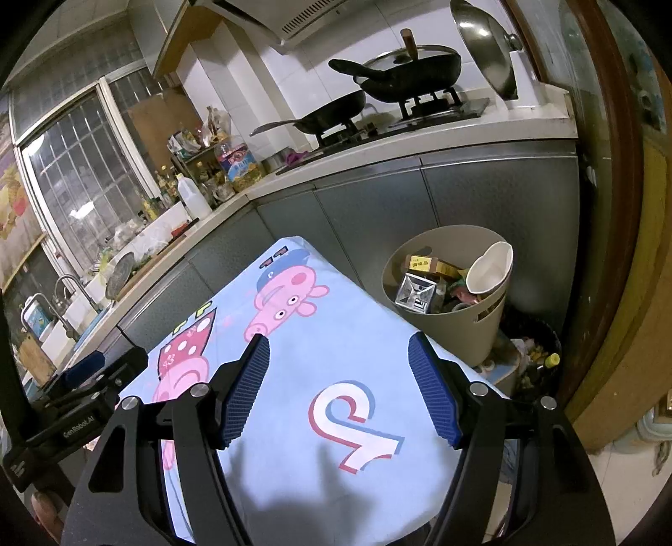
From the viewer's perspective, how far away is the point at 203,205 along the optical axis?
1.071 m

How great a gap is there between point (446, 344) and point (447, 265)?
0.404ft

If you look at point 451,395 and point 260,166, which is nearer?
point 451,395

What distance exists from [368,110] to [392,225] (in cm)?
67.4

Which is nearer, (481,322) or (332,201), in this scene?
(481,322)

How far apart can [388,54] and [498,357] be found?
70.8 centimetres

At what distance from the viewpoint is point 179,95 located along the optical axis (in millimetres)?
1180

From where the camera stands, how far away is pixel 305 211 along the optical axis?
35.55 inches

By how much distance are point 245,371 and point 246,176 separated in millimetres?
1275

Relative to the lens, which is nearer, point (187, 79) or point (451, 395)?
point (451, 395)

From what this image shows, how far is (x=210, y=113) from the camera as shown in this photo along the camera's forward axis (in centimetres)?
114.9

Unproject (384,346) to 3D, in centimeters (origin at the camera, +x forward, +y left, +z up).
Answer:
(28.2, -5.3, -8.2)

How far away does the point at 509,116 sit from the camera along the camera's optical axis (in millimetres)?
360

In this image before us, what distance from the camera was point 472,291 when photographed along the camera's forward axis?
32.7 centimetres

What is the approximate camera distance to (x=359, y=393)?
254mm

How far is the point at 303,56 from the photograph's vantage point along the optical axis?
3.039ft

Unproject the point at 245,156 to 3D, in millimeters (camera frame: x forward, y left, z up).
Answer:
(1144, 468, 594)

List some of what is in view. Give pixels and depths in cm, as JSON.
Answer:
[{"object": "bin", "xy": [445, 336], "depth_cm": 33.5}]
